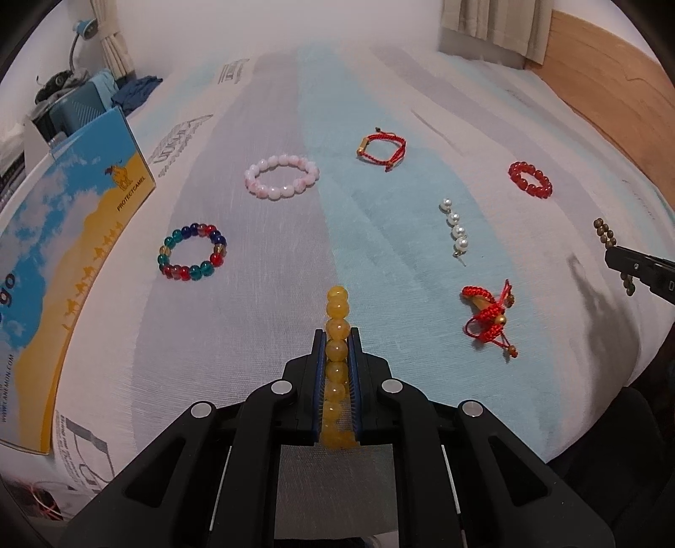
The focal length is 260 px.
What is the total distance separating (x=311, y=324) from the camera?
6.23 inches

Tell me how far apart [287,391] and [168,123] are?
665mm

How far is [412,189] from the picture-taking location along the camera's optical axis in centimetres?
22.9

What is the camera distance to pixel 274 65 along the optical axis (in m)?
0.65

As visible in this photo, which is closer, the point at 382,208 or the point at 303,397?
the point at 303,397

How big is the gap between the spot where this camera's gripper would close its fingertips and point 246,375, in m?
0.06

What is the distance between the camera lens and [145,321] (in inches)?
6.05

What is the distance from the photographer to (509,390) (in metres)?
0.13

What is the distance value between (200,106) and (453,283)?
2.227ft

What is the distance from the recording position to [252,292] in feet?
0.56

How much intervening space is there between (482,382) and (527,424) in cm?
5.0

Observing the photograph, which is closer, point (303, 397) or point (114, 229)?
point (303, 397)

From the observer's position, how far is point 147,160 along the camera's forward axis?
321 mm

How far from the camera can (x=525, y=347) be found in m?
0.14

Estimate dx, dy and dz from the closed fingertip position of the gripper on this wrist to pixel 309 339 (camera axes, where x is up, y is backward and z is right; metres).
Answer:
(-0.003, -0.022, -0.016)

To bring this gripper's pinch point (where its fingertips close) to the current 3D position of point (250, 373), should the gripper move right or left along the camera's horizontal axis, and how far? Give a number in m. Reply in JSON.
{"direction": "left", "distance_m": 0.050}

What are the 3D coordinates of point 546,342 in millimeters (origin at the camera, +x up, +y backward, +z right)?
(-49, -142, 157)

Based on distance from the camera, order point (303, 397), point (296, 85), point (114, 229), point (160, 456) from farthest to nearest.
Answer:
point (296, 85), point (114, 229), point (303, 397), point (160, 456)

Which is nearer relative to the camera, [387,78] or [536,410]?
[536,410]

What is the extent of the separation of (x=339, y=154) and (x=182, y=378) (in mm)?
262

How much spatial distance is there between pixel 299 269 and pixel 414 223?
102mm

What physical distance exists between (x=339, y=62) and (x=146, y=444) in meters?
0.98

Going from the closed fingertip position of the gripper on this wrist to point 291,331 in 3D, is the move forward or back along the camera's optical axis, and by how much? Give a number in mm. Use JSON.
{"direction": "forward", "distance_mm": 25}

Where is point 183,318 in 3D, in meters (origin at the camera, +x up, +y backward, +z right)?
(-0.029, -0.157, -0.105)

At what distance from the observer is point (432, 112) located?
0.38m

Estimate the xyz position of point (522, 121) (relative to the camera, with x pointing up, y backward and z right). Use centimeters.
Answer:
(37.9, -42.0, 45.4)

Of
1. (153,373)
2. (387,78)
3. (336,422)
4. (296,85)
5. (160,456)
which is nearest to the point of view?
(160,456)
